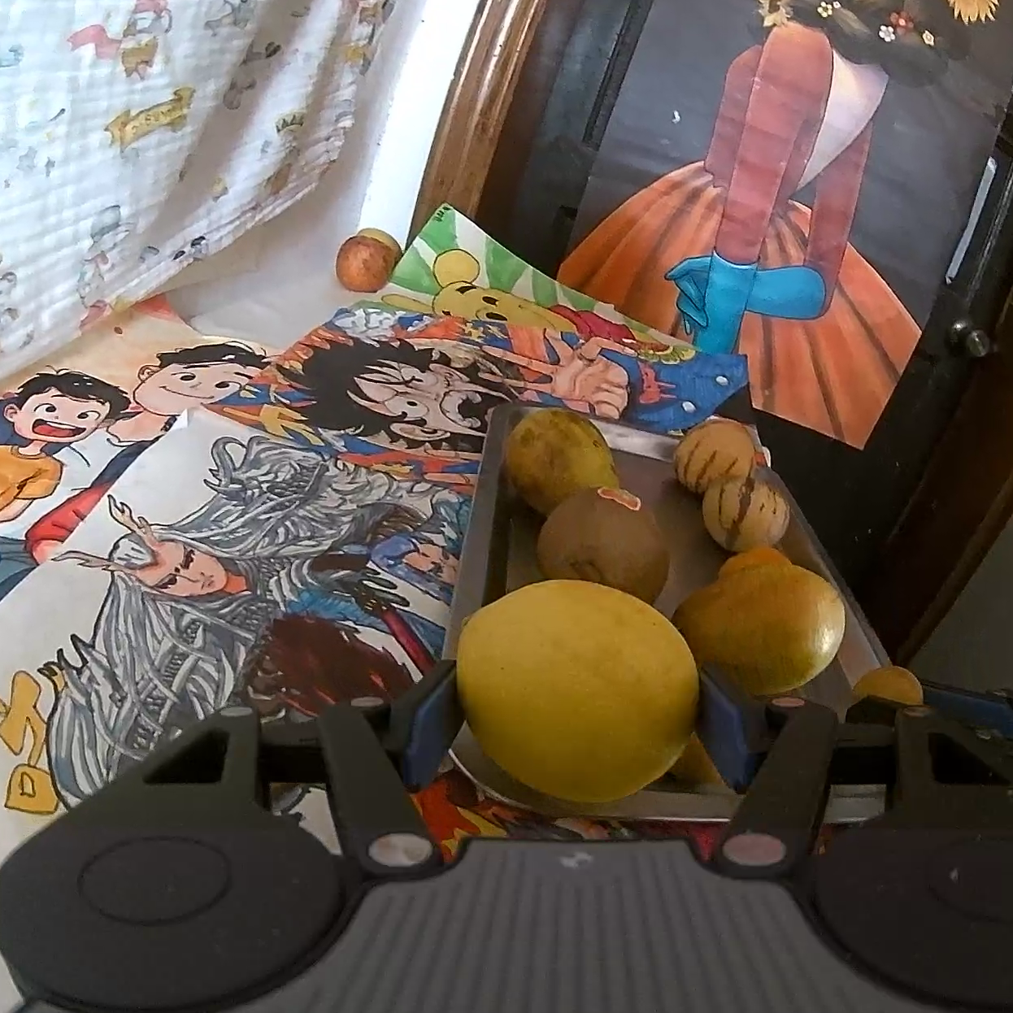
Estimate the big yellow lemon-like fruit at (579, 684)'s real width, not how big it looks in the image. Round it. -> Around 5 centimeters, I'd say.
